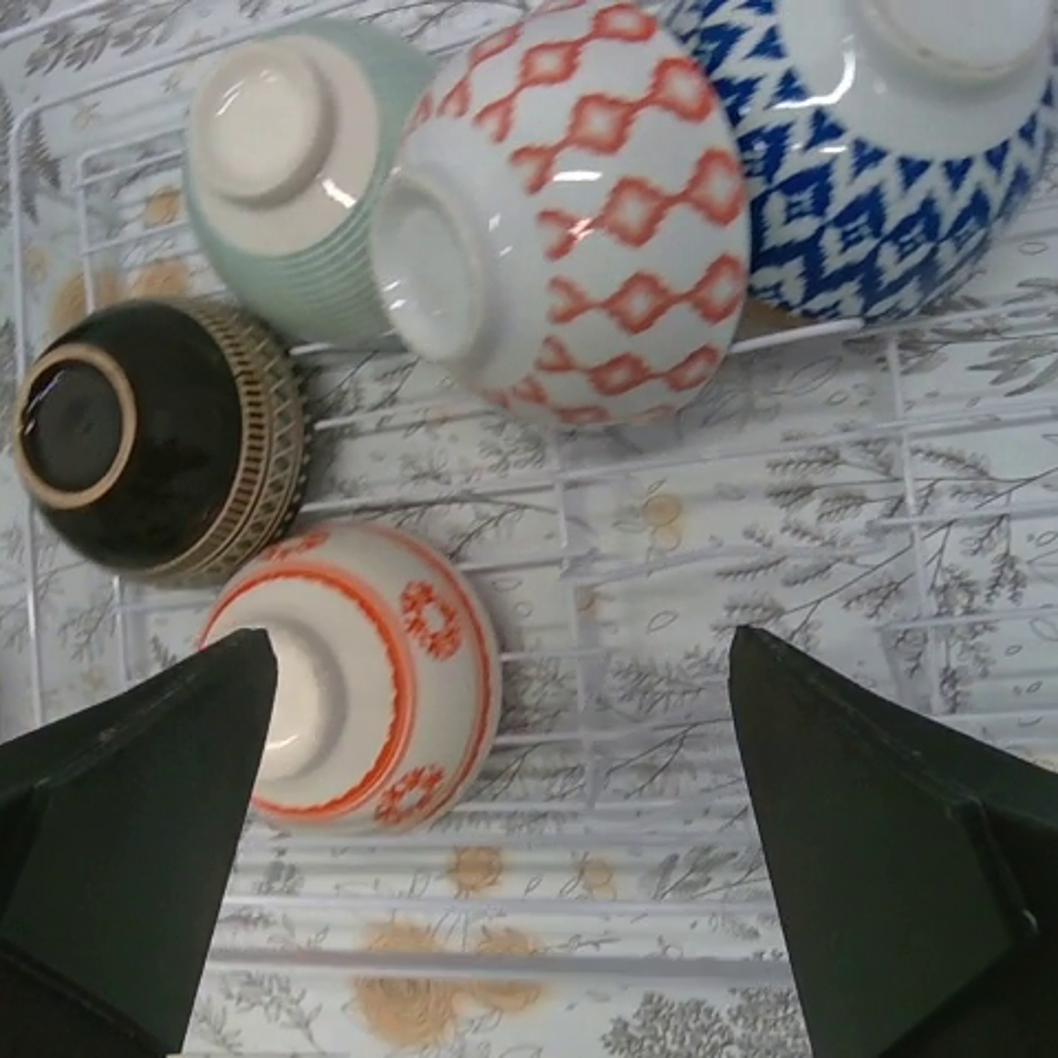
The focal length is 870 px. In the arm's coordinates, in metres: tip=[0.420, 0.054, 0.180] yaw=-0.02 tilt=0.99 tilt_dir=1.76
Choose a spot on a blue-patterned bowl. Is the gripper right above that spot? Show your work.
Blue-patterned bowl: at (891, 120)
Where the gripper would land: (646, 632)
Offset right in the image ≈ 0.074 m
Offset up in the image ≈ 0.117 m
Image right, in the arm's axes = (cos(yaw), sin(yaw)) = (cos(-0.02), sin(-0.02)) = (1.000, -0.020)
Image up, in the arm's axes = (-sin(yaw), cos(yaw)) = (0.020, 1.000)
Move = offset right · image right + offset up · image up = 0.074 · (1.000, -0.020) + 0.117 · (0.020, 1.000) = (0.076, 0.116) m
Goal = tip + move = (0.420, 0.054) + (0.076, 0.116) = (0.496, 0.170) m
Distance to move = √(0.076² + 0.116²) = 0.139 m
Lined up (within 0.02 m)? 0.139 ≥ 0.02, so no
